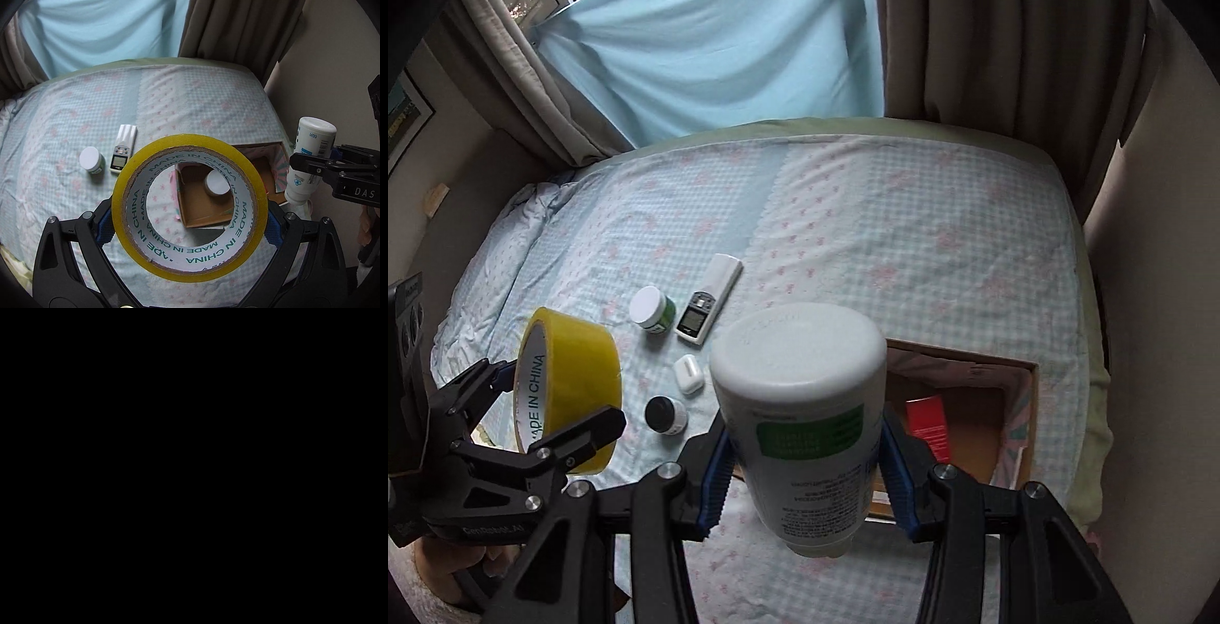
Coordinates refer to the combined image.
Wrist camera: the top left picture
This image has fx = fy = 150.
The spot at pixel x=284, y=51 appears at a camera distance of 0.559 m.
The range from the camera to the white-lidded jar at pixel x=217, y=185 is 0.357 m.
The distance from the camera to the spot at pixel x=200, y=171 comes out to 0.408 m.
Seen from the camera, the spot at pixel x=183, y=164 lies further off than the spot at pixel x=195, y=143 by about 0.307 m.
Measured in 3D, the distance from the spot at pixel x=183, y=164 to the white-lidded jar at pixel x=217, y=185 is 0.106 m.
